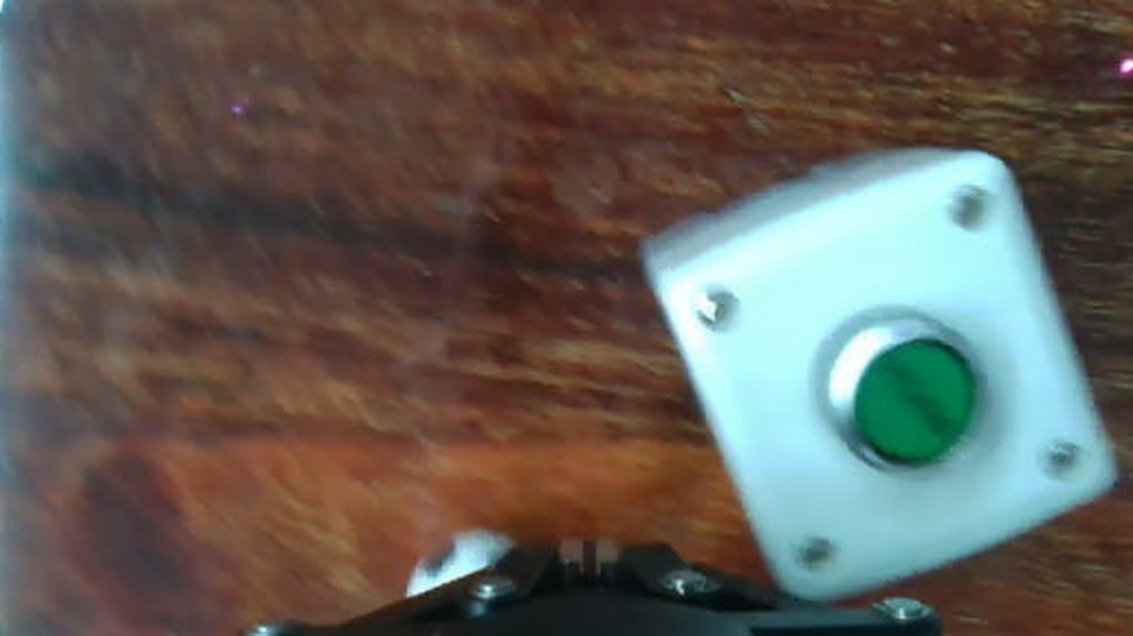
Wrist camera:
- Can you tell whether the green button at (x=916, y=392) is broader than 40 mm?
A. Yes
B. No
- B
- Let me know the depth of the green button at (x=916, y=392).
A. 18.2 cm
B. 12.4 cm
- A
